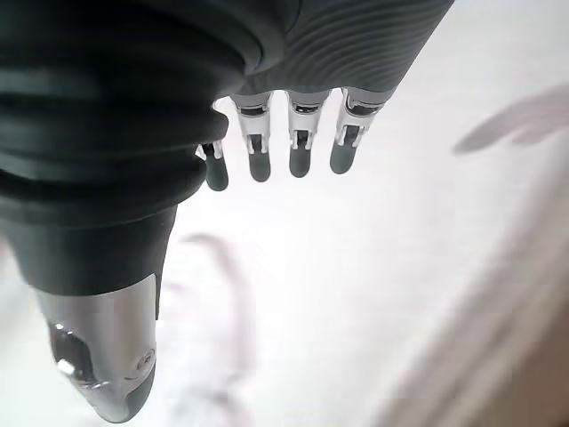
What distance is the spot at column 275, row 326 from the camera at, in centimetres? 31.6 cm
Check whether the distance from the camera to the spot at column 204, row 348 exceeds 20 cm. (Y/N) Y
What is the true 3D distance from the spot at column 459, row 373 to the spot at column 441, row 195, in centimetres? 16.4 cm
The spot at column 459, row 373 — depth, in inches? 10.0 in
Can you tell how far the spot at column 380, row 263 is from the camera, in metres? 0.276 m
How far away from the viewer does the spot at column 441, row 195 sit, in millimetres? 266 mm
